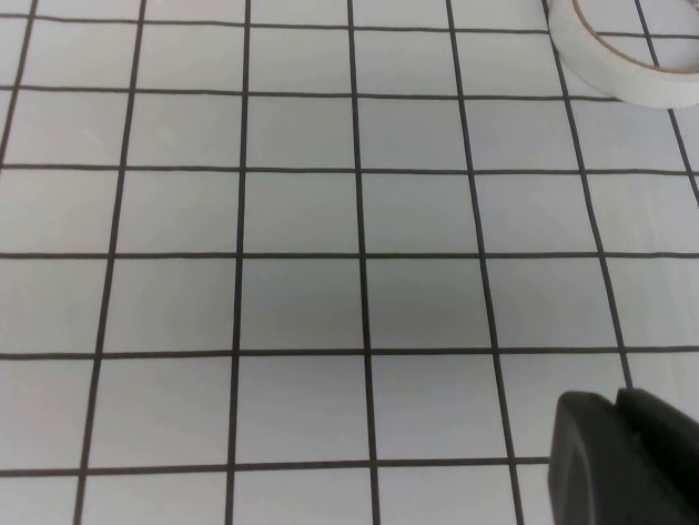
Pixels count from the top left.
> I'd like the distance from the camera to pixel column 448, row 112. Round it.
~0.34 m
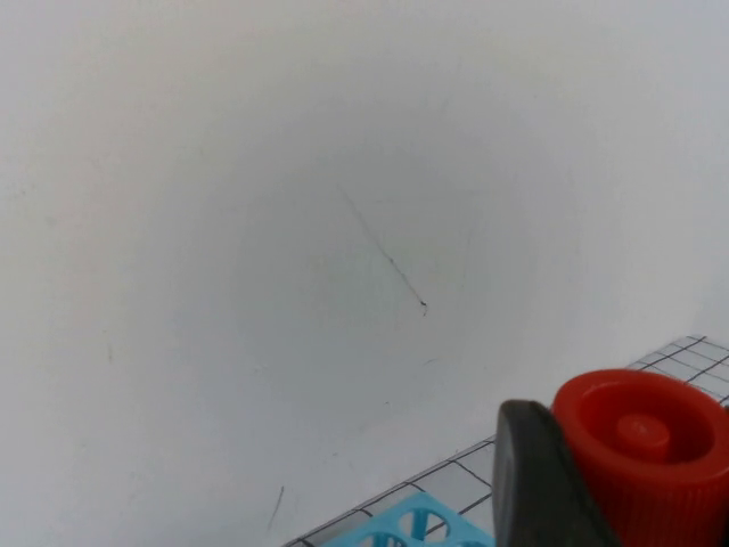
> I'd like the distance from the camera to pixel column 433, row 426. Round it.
~0.49 m
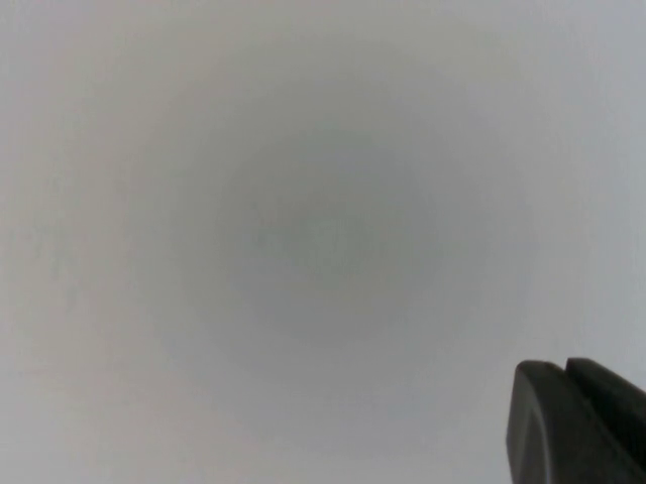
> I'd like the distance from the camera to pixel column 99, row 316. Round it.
~0.36 m
